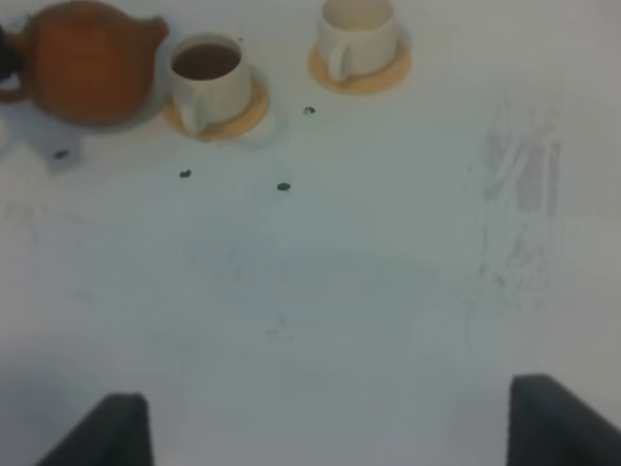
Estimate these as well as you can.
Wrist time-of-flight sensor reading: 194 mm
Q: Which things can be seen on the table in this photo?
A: There are two cups on round coasters, a rounded pot-like vessel and a few small dark specks.
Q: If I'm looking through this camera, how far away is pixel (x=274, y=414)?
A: 38.1 centimetres
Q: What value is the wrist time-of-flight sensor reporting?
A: The sensor is reporting 194 mm.
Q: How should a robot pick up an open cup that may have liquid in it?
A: It should grip the cup firmly, keep it upright and move it slowly so nothing spills.
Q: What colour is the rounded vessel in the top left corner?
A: It is reddish brown.
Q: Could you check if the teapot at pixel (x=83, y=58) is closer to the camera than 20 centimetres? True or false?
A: False
